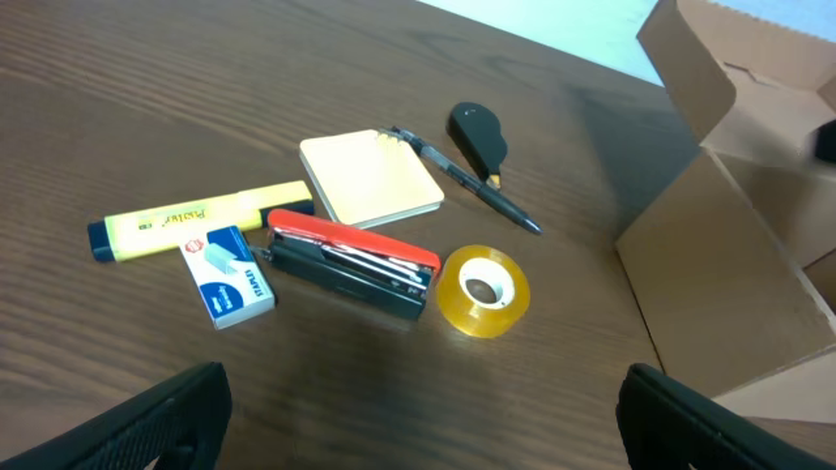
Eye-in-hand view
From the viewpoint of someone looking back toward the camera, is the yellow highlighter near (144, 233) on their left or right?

right

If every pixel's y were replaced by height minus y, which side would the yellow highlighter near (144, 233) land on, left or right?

left

